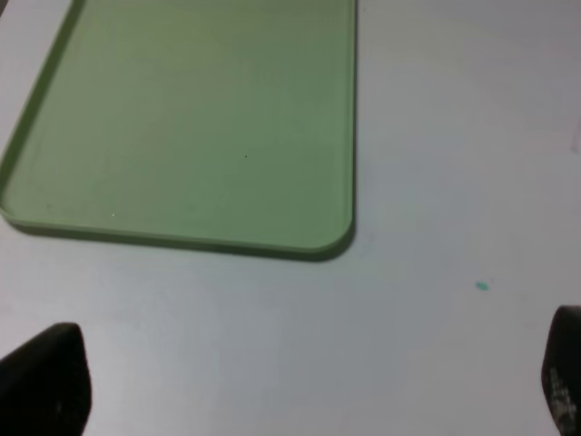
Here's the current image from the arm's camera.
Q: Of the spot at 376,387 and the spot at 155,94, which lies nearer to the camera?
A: The spot at 376,387.
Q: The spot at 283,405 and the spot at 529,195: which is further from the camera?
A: The spot at 529,195.
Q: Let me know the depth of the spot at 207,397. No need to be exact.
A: Around 34 cm.
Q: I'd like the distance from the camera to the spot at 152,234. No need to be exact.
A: Around 39 cm.
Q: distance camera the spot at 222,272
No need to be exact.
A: Around 39 cm.
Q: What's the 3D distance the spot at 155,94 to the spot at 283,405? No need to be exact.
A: Around 27 cm.
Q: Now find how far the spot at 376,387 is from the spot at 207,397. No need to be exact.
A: Around 11 cm.
